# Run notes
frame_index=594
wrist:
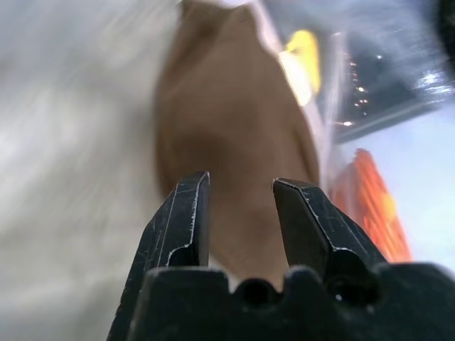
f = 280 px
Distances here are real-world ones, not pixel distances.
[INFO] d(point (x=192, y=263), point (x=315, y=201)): 0.04 m
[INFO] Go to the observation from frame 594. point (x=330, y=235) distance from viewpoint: 0.07 m
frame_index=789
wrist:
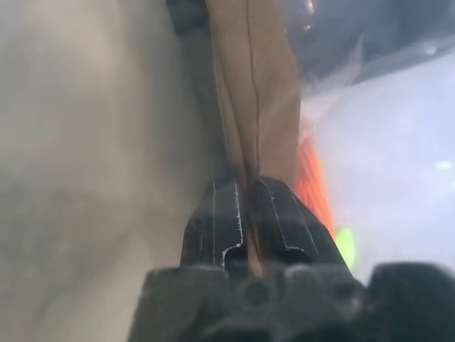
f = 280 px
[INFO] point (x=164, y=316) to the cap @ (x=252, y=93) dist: 0.07 m
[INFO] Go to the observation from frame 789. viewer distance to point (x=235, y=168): 0.10 m
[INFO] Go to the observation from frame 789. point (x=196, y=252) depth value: 0.06 m
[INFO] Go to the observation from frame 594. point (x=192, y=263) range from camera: 0.06 m
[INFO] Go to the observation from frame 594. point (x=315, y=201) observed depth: 0.08 m
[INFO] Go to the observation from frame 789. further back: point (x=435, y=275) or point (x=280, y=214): Point (x=280, y=214)
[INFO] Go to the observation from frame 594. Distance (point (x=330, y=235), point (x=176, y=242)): 0.04 m
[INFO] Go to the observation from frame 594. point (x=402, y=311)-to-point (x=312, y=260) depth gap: 0.02 m
